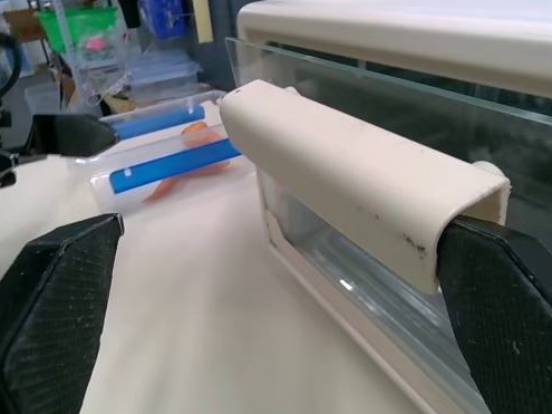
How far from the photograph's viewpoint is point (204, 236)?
1.336ft

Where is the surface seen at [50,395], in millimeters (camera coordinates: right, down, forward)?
(-33, 28, 63)

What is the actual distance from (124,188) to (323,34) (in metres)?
0.265

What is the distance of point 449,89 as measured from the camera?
0.156m

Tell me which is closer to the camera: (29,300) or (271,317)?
(29,300)

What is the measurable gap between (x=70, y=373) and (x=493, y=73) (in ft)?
0.416

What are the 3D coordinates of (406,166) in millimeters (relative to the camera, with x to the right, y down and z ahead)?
(31, -10, 107)

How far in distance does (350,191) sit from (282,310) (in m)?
0.206

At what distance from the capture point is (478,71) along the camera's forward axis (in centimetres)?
12.9

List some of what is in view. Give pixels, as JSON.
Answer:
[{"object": "metal shelving rack", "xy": [64, 29]}]

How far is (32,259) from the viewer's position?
0.069m

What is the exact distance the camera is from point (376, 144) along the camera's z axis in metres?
0.123

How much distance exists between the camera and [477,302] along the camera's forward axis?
78mm

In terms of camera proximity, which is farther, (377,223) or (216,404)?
(216,404)

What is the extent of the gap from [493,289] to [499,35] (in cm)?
7.7

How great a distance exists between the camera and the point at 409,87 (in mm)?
164

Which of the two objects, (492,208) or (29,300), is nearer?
(29,300)

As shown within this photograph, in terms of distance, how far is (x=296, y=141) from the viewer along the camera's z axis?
14.6cm
